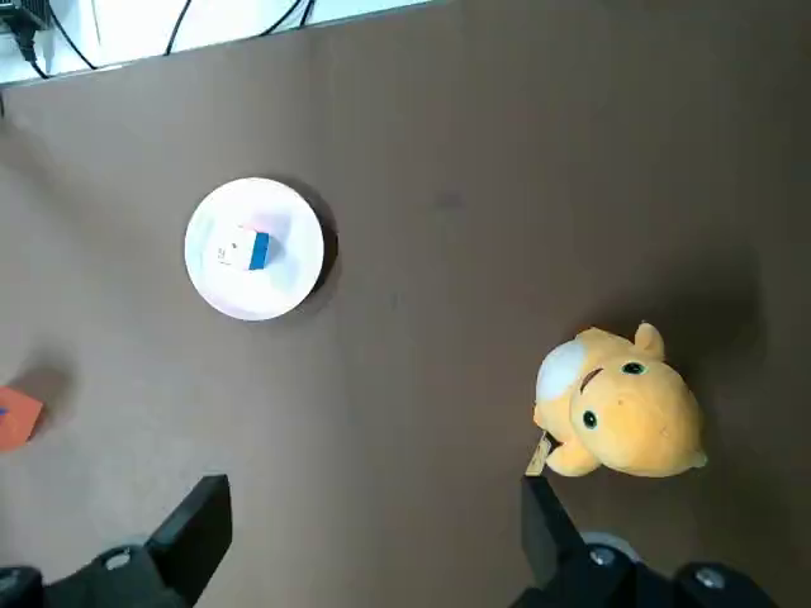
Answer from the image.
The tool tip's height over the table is 19.3 inches.
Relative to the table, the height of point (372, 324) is 0.0 inches.
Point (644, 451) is 8.7 inches above the table.
